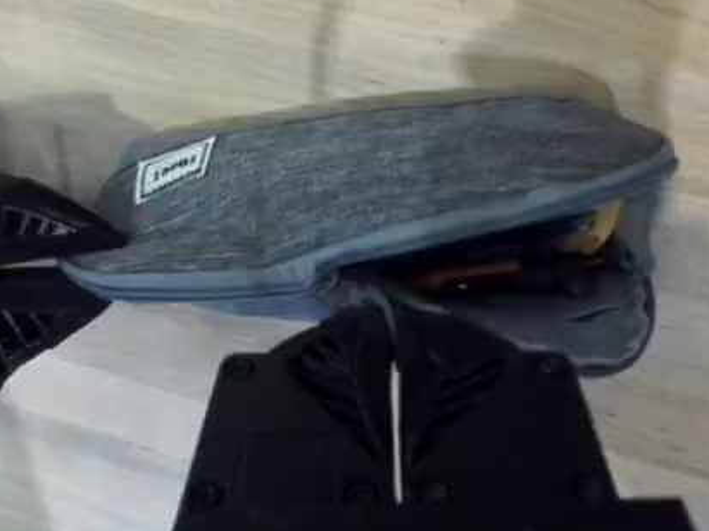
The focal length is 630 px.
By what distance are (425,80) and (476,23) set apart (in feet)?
0.098

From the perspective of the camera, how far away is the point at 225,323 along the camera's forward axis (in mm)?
333

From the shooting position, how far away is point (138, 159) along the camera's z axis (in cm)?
26.9

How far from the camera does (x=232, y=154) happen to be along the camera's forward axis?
0.810 feet

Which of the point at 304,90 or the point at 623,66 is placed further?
the point at 304,90

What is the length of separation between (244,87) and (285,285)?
107 mm

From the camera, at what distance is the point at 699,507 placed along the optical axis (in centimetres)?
31.4

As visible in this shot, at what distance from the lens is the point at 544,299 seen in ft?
0.778

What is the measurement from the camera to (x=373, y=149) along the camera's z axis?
0.232 metres

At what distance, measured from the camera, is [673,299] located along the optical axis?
0.274 metres

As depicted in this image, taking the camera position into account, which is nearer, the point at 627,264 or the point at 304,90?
the point at 627,264

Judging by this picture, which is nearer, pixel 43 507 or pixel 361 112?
pixel 361 112

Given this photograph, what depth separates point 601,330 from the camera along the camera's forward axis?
9.03 inches

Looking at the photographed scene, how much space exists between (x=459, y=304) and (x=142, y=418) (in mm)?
223

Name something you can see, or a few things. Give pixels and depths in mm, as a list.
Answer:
- bag (385, 190): 222 mm

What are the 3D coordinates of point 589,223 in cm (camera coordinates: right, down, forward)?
(8.7, -1.6, 23.0)

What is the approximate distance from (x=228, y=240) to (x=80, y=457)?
9.61 inches

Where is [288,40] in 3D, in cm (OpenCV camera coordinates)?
(-2.7, -9.4, 26.8)
